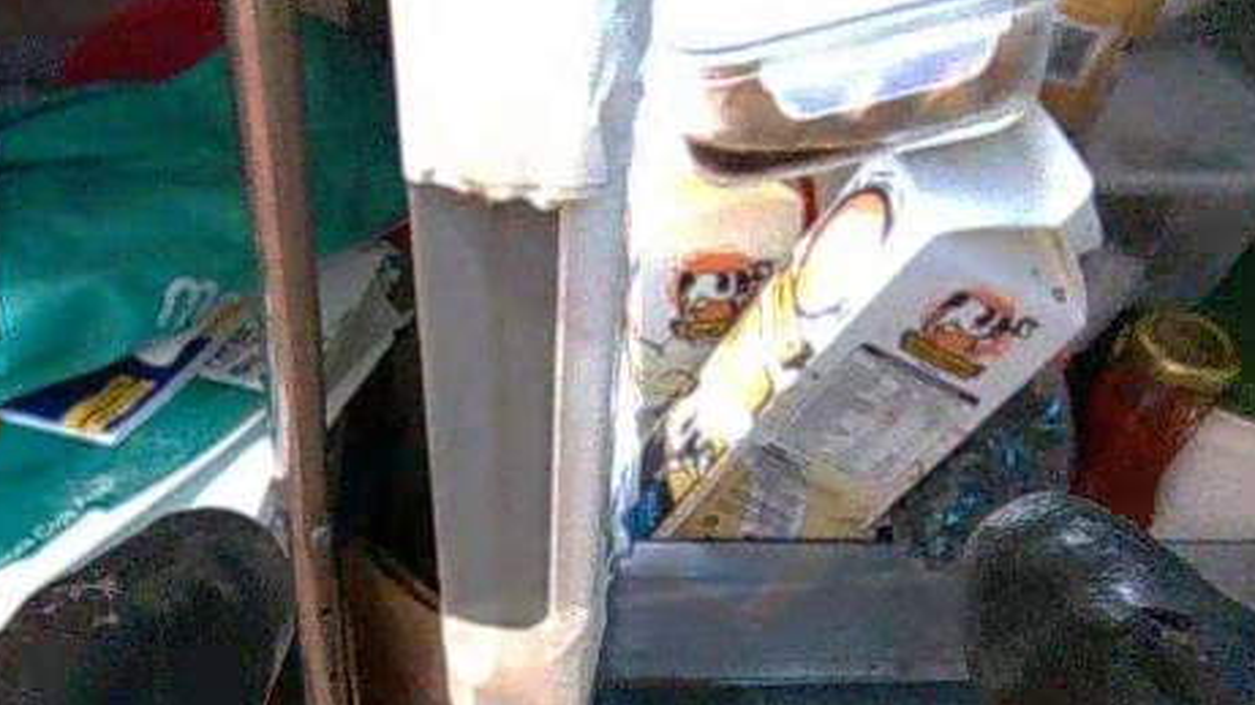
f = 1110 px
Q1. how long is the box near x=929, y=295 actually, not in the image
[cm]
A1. 19 cm

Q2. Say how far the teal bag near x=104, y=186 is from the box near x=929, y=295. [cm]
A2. 35 cm

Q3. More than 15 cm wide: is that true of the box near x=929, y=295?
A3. No

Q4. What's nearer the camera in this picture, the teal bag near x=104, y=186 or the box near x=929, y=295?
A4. The box

